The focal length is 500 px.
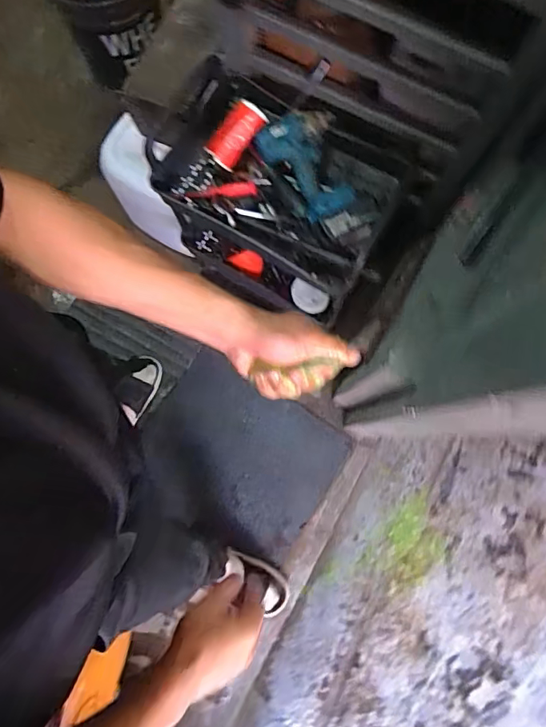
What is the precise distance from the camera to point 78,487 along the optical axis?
1.243 feet

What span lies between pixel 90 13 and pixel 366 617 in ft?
5.52

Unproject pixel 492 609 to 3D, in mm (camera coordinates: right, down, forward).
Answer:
(562, 616, 1343)

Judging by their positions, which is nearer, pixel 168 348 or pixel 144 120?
pixel 144 120

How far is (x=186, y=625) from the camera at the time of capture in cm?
53.3

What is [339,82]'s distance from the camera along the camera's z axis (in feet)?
2.58

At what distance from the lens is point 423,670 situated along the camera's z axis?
4.381 ft

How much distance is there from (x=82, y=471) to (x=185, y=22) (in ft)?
3.18

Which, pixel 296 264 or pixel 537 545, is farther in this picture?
pixel 537 545

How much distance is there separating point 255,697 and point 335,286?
1032 mm

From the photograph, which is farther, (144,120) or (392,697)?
(392,697)

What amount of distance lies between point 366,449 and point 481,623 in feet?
1.67

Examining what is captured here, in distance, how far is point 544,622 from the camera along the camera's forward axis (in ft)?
4.38

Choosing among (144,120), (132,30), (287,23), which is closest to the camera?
(287,23)

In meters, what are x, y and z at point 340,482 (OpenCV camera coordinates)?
(0.177, 0.298, 1.336)

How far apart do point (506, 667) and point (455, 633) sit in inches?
5.66

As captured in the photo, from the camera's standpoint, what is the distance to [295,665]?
1331mm

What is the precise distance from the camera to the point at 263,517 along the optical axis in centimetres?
135.4

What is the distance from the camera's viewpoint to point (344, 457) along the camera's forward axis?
1.35m

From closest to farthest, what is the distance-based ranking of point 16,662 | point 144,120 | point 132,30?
point 16,662
point 144,120
point 132,30

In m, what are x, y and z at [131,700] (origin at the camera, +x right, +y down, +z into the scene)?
(-0.119, 0.282, 0.477)

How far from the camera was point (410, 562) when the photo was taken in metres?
1.37

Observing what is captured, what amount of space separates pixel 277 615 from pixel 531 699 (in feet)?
2.13
